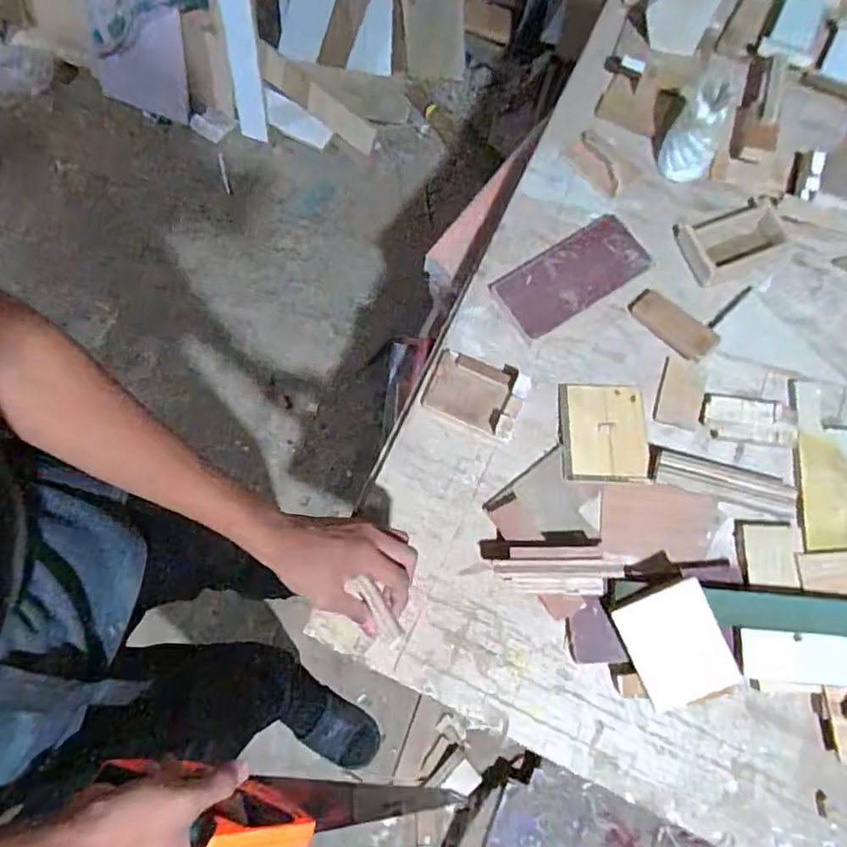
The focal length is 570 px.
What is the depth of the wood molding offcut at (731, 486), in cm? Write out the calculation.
Opposite edges: (649, 460), (796, 504)
Actual size: about 17.5 cm
Size in pixels = sqrt((796 - 649)^2 + (504 - 460)^2) = 153 px
Distance = focal length * actual size / size in pixels = 570 * 17.5 / 153 = 65.2 cm
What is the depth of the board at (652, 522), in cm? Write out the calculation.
Opposite edges: (600, 520), (719, 523)
Actual size: about 14.1 cm
Size in pixels = sqrt((719 - 600)^2 + (523 - 520)^2) = 119 px
Distance = focal length * actual size / size in pixels = 570 * 14.1 / 119 = 67.5 cm
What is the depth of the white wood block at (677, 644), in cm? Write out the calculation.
Opposite edges: (653, 592), (701, 700)
Actual size: about 12.4 cm
Size in pixels = sqrt((701 - 653)^2 + (700 - 592)^2) = 118 px
Distance = focal length * actual size / size in pixels = 570 * 12.4 / 118 = 59.9 cm
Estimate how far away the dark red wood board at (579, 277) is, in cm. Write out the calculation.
Opposite edges: (509, 313), (633, 235)
Actual size: about 18.8 cm
Size in pixels = sqrt((633 - 509)^2 + (313 - 235)^2) = 146 px
Distance = focal length * actual size / size in pixels = 570 * 18.8 / 146 = 73.4 cm
